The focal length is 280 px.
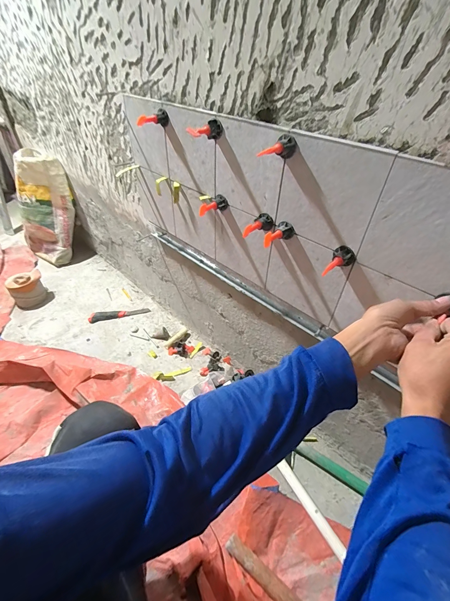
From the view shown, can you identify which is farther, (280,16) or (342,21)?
(280,16)

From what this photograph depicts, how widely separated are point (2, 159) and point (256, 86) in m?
1.833

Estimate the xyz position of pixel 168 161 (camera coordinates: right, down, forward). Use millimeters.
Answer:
(-123, -303, 620)

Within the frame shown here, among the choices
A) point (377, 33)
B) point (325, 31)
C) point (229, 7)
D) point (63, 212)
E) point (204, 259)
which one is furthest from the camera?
point (63, 212)

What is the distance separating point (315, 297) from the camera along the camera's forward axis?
51.7 cm

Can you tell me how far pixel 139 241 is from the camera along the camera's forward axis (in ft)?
3.169

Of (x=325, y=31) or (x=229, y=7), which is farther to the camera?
(x=229, y=7)

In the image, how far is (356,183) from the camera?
37.3 centimetres

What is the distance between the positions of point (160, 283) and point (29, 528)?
881mm

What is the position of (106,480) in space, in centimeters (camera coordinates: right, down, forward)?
(-8.6, 13.1, 20.6)

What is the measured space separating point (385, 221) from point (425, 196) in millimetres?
50

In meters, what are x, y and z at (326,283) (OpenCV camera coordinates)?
(0.172, -0.029, 0.483)

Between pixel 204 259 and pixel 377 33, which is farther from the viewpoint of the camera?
pixel 204 259

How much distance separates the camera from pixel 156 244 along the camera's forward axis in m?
0.895

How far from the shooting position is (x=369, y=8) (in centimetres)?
30.0

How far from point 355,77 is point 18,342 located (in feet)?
3.810

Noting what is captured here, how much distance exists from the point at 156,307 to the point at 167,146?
639 millimetres

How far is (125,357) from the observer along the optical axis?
95.3 cm

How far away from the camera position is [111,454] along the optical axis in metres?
0.228

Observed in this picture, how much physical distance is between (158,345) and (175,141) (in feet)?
2.111

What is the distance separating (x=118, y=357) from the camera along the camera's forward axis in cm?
95.0

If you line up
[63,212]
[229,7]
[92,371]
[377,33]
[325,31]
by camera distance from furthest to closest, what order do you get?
1. [63,212]
2. [92,371]
3. [229,7]
4. [325,31]
5. [377,33]

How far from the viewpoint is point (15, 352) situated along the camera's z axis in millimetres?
935
